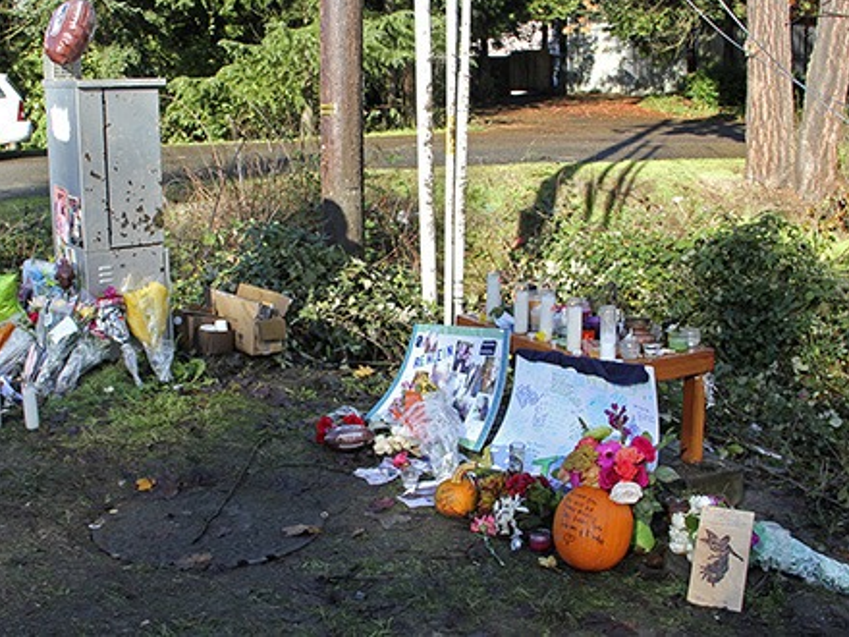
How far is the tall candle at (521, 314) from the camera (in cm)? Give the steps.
Edge pixels: (520, 287), (520, 334)
Actual size ≈ 24.9 cm
Size in pixels = 334 − 287 = 47 px
Focal length ≈ 1020 px
Depth = focal length × actual size / size in pixels = 1020 × 24.9 / 47 = 540.4 cm
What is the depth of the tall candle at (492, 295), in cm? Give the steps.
Edge pixels: (494, 271), (492, 317)
Actual size ≈ 27.2 cm
Size in pixels = √((494 − 492)² + (317 − 271)²) = 46 px
Depth = focal length × actual size / size in pixels = 1020 × 27.2 / 46 = 603.1 cm
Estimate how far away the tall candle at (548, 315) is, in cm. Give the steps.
Edge pixels: (548, 289), (546, 341)
Actual size ≈ 26.9 cm
Size in pixels = √((548 − 546)² + (341 − 289)²) = 52 px
Depth = focal length × actual size / size in pixels = 1020 × 26.9 / 52 = 527.7 cm
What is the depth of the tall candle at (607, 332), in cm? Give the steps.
Edge pixels: (608, 304), (607, 360)
Actual size ≈ 26.6 cm
Size in pixels = √((608 − 607)² + (360 − 304)²) = 56 px
Depth = focal length × actual size / size in pixels = 1020 × 26.6 / 56 = 484.5 cm
